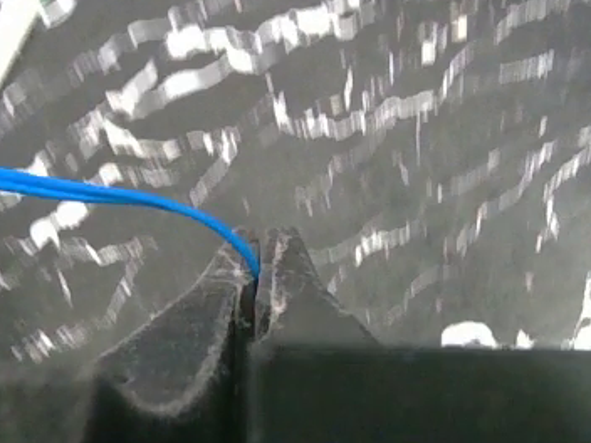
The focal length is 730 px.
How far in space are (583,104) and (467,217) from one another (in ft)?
0.263

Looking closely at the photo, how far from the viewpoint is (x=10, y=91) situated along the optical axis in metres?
0.393

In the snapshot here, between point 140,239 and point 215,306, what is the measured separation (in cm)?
25.0

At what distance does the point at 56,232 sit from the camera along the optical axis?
350 mm

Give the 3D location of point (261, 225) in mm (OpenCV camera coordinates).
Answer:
(-16, 1, 335)

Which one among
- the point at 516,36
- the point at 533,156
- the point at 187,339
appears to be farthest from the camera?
the point at 516,36

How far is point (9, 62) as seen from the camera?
0.401m

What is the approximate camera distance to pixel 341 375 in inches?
1.33

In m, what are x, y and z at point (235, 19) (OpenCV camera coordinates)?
(-0.033, -0.111, 0.390)

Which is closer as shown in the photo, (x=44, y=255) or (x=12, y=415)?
(x=12, y=415)

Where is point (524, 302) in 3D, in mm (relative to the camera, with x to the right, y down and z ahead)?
(94, 33, 301)

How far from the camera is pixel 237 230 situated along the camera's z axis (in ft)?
1.091

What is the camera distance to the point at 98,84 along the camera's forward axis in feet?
1.267

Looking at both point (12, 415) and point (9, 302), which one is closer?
point (12, 415)

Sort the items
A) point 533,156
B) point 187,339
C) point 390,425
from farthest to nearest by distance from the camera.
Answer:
1. point 533,156
2. point 187,339
3. point 390,425

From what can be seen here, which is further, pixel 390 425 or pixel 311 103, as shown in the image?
pixel 311 103

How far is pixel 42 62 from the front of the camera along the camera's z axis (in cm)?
39.9

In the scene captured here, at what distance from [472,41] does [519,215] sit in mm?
98

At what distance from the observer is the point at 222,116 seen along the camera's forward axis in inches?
14.33

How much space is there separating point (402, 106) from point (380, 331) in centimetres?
11.1

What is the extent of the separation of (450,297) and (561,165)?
8.0cm

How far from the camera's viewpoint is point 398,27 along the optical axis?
371 mm

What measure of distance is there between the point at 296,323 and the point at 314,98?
27.8cm
